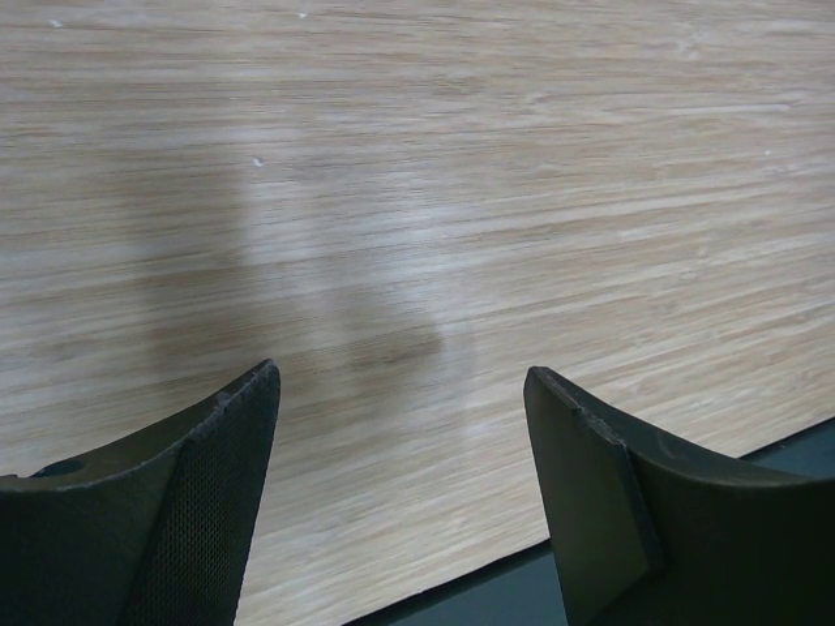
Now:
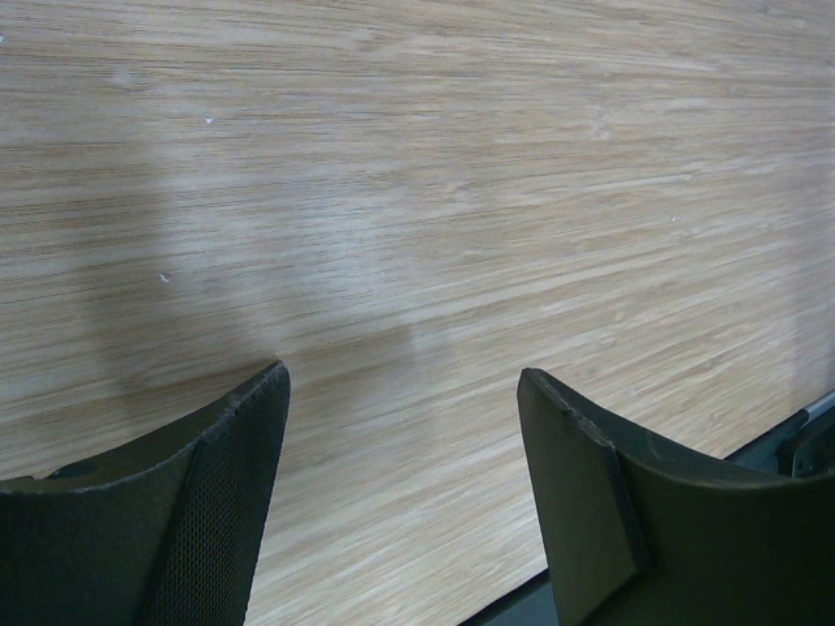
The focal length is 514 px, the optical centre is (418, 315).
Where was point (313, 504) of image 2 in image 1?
[385, 401]
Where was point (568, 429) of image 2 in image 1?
on the gripper
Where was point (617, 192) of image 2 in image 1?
[704, 118]
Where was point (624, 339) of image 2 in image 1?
[707, 277]
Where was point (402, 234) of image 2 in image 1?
[479, 141]
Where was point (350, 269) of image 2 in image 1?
[427, 171]
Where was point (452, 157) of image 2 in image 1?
[531, 67]
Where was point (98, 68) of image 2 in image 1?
out of view
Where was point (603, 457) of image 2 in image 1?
on the gripper
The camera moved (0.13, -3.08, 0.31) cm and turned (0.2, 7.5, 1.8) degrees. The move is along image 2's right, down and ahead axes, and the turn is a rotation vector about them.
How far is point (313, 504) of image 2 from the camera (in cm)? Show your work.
Match in image 1: (385, 401)
Lens distortion: small
Corrected for the turn = (385, 401) rotated by (-0.2, -7.5, -1.8) degrees = (319, 406)
Parallax in y = 406 − 504 = -98 px
Pixels from centre = 406 − 315 = 91 px
Depth = (focal length × move down − pixels from centre × move ahead) / parallax = (514 × (-3.08) − 91 × 0.31) / (-98) = (-1583.12 − 28.21) / (-98) = -1611.33 / (-98) = 16.4 cm
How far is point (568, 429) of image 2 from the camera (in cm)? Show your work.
Match in image 1: it moves with the camera, so can't triangulate
Estimated depth ≈ 10.4 cm
